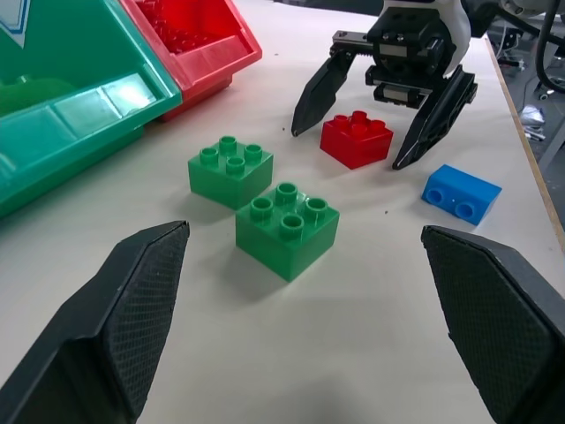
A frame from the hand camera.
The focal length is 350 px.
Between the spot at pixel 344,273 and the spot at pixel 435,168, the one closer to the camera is the spot at pixel 344,273.
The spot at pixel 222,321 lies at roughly 12.7 centimeters from the camera.
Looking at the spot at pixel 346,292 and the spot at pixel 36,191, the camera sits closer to the spot at pixel 346,292.
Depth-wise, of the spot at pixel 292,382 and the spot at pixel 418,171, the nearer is the spot at pixel 292,382.
